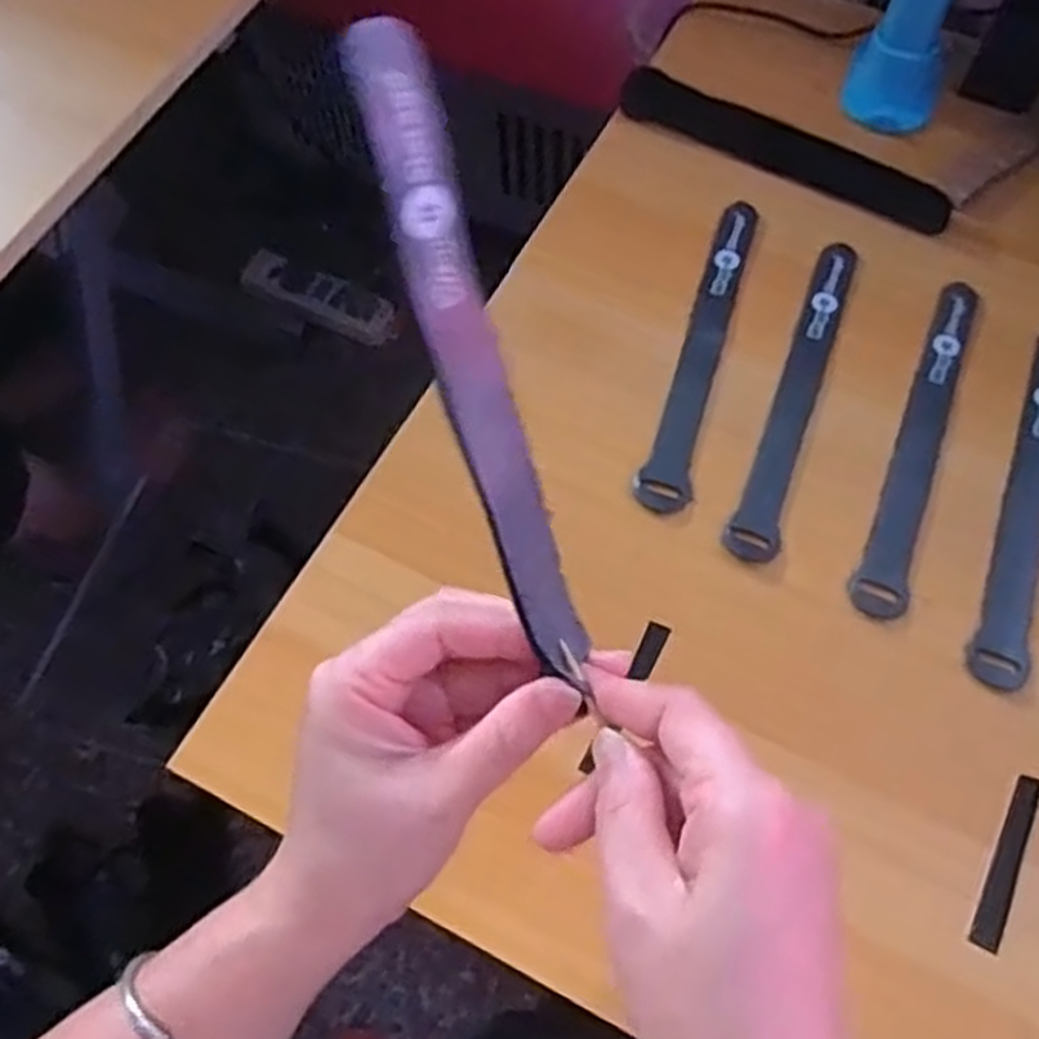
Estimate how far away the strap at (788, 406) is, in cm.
47.9
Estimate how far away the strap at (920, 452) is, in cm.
46.6
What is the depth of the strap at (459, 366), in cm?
26.3
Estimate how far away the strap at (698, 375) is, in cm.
49.2
